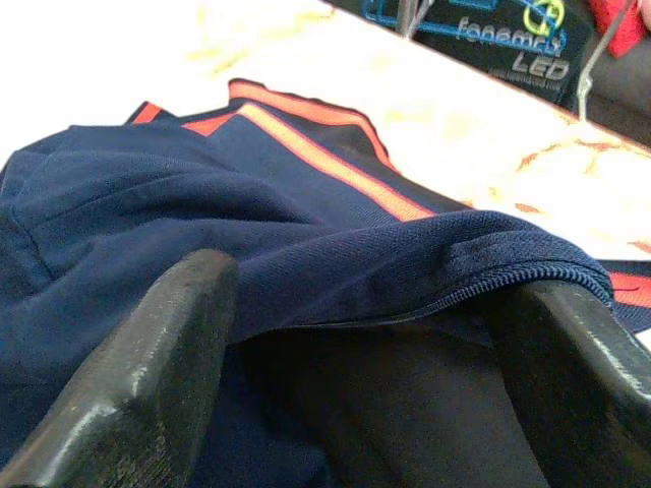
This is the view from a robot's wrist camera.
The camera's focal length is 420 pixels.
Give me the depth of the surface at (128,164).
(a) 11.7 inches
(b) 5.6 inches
b
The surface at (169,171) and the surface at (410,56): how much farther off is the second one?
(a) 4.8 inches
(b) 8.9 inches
b
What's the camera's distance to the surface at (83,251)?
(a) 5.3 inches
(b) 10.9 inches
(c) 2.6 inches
a
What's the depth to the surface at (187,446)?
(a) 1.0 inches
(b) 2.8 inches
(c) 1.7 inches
b
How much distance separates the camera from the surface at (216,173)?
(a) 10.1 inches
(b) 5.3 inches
b
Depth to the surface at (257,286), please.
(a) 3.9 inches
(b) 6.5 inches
a
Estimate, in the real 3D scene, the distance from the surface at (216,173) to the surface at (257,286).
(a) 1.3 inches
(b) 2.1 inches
b
